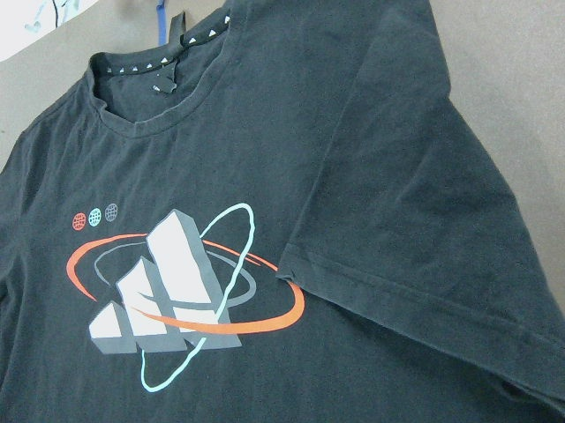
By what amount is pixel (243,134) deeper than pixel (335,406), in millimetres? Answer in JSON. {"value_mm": 81}
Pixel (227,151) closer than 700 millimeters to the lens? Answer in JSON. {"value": true}
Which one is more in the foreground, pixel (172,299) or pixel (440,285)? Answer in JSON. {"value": "pixel (440,285)"}
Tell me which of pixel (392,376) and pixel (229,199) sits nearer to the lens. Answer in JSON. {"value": "pixel (392,376)"}
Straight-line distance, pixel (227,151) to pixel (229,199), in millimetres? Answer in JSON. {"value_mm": 41}
